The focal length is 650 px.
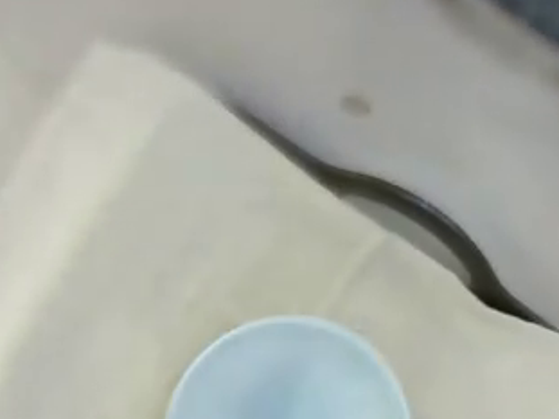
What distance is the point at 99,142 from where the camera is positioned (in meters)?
0.352

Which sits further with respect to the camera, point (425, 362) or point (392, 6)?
point (392, 6)

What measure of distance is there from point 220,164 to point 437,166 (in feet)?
0.395

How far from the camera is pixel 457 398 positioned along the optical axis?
33.3 centimetres

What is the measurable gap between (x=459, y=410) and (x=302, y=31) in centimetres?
22.9

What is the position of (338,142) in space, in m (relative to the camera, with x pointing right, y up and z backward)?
(0.032, 0.037, -0.357)

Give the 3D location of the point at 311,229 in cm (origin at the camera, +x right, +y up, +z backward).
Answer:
(1.7, -1.0, -33.8)

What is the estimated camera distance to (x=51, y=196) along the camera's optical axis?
13.78 inches

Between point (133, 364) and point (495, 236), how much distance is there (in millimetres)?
212

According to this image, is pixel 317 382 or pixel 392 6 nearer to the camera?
pixel 317 382

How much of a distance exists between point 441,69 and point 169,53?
0.505 feet

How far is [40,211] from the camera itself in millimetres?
349

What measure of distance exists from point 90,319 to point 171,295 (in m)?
0.046

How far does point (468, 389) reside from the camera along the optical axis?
1.092 ft

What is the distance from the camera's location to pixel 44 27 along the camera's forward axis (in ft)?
1.179

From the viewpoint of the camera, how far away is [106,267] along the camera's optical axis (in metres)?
0.335

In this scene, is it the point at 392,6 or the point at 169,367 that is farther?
the point at 392,6

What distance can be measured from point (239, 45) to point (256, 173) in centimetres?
7.8

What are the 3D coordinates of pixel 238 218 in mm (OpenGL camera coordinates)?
(-22, -4, -339)

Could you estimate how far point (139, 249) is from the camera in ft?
1.105

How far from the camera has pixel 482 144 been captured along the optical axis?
359 mm
